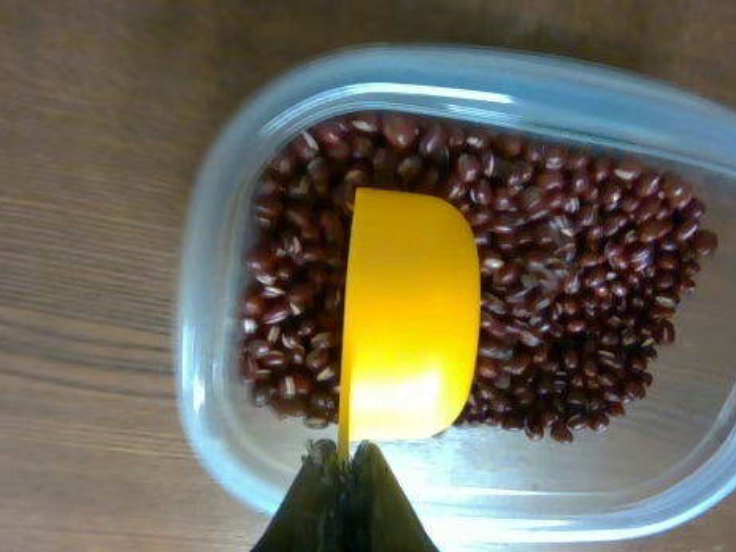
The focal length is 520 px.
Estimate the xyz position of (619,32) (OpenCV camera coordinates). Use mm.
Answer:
(84, -82, 175)

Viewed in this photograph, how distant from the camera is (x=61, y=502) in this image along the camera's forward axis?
20.9cm

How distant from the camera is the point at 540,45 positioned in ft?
0.566

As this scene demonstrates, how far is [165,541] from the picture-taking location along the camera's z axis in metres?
0.223

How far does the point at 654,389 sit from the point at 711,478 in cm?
6.7

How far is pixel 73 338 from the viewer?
18.5 centimetres

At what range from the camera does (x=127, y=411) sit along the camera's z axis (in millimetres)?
198

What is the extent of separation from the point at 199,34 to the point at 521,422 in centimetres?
16.3

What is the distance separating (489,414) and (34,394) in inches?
6.62

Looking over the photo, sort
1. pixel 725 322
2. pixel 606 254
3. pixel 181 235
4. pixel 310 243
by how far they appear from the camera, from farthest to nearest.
pixel 725 322, pixel 181 235, pixel 606 254, pixel 310 243

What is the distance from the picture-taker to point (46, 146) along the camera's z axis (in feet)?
0.532

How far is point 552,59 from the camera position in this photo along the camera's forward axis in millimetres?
170

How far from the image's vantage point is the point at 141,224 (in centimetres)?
17.4

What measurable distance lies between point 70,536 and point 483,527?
0.606 ft

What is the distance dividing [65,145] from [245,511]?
0.536 ft

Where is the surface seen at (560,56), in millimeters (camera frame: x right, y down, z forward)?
(65, -74, 174)

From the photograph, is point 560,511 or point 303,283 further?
point 560,511

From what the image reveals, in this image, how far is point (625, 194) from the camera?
0.488 feet

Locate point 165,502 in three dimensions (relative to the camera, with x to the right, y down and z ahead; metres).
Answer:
(-0.086, 0.096, 0.215)

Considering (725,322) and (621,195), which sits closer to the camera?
(621,195)

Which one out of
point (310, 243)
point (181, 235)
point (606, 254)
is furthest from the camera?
point (181, 235)

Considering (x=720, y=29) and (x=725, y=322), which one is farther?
(x=725, y=322)

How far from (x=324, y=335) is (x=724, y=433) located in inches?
8.39
